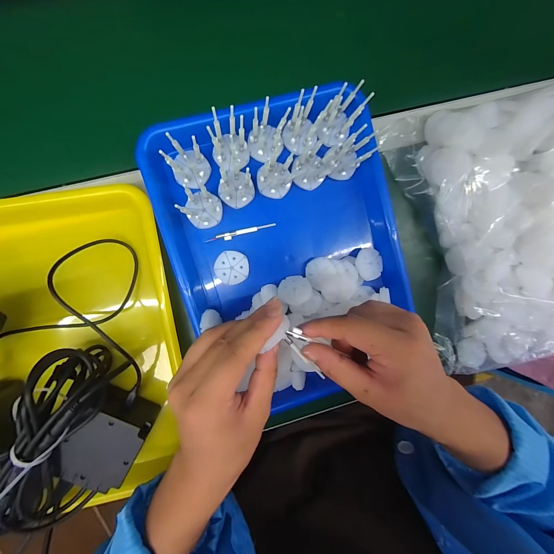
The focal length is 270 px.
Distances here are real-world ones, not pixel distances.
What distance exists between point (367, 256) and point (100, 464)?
359mm

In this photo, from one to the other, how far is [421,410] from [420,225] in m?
0.23

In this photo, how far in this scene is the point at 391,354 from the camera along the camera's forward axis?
0.20m

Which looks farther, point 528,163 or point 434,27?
point 434,27

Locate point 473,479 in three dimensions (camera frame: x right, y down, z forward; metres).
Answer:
(0.190, 0.196, 0.263)

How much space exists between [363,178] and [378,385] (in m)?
0.22

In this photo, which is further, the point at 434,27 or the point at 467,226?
the point at 434,27

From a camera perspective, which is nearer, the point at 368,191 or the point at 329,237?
the point at 368,191

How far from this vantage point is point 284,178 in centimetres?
30.4

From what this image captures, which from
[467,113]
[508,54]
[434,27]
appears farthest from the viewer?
[434,27]

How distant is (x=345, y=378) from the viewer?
0.22 metres

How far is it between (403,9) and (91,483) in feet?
2.76

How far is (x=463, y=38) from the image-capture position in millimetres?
470

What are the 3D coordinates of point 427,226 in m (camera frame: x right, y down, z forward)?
(0.190, -0.064, 0.343)

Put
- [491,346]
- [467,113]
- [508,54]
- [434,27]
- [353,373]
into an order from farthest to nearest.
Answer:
1. [434,27]
2. [508,54]
3. [491,346]
4. [467,113]
5. [353,373]

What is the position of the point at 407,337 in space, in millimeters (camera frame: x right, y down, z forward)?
(95, 44, 199)

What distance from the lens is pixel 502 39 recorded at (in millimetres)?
438

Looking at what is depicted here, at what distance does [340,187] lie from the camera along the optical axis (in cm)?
32.1

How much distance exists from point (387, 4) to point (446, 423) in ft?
2.22

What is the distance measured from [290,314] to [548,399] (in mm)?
1578

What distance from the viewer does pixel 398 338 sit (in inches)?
7.79

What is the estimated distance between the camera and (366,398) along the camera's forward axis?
21.7 cm

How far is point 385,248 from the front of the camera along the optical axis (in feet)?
1.05
